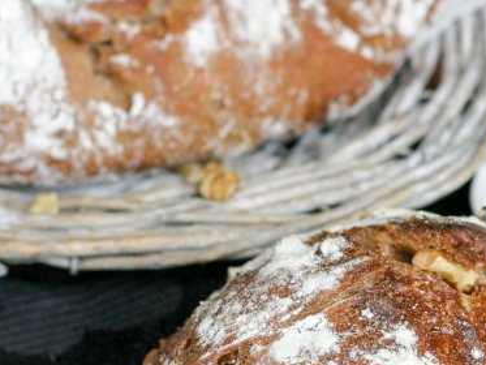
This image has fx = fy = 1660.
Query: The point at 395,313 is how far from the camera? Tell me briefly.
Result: 54.2 cm.
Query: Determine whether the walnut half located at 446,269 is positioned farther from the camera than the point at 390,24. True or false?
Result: False
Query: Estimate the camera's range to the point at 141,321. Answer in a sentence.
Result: That's 68.7 cm.
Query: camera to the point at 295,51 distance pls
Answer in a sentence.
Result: It's roughly 70.9 cm from the lens.
